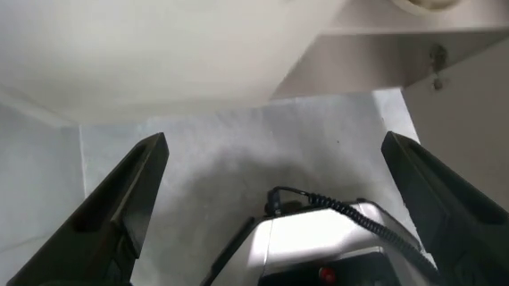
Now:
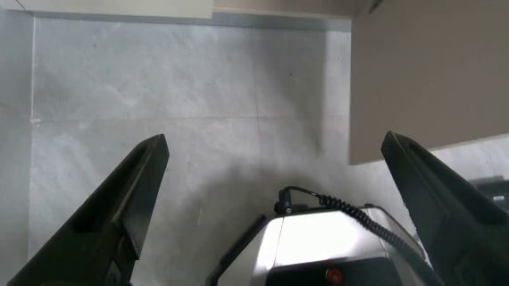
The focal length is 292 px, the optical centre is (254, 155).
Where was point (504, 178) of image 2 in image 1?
out of view
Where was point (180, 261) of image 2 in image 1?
out of view
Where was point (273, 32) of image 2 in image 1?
[315, 100]
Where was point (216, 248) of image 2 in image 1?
out of view
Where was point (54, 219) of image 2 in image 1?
out of view
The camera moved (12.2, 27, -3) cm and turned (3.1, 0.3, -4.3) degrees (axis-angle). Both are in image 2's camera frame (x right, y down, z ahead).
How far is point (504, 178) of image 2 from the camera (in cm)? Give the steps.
Same point in image 1: out of view, so can't triangulate
Depth: about 95.5 cm
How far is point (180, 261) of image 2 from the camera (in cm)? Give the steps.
Same point in image 1: out of view, so can't triangulate
Depth: about 73.9 cm
